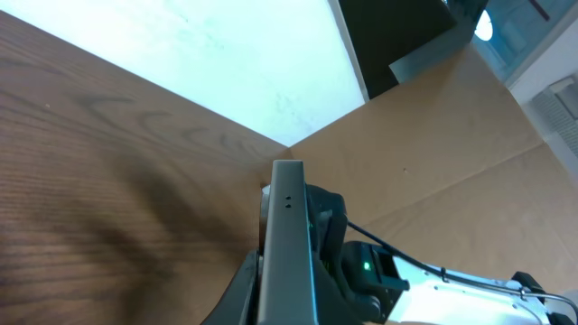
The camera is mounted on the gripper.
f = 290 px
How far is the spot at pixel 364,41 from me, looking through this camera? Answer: 36.0 in.
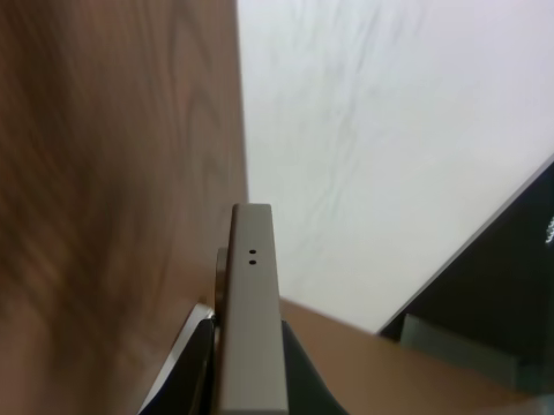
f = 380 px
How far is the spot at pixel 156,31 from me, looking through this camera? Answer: 11.1 in.
